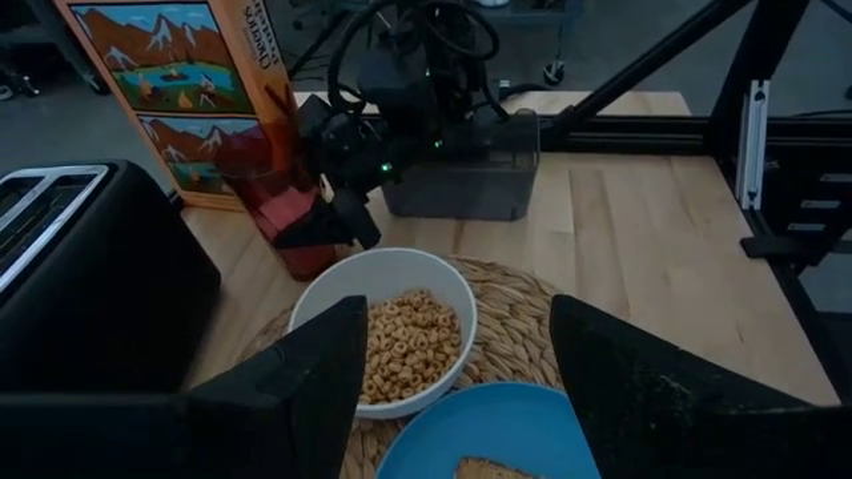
> Tell me how much farther the gripper must advance to line up with the white bowl located at <386, 327>. Use cm. Round it.
23 cm
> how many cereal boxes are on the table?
There is one cereal box.
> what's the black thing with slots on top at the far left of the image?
a toaster
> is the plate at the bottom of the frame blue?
yes, it's blue
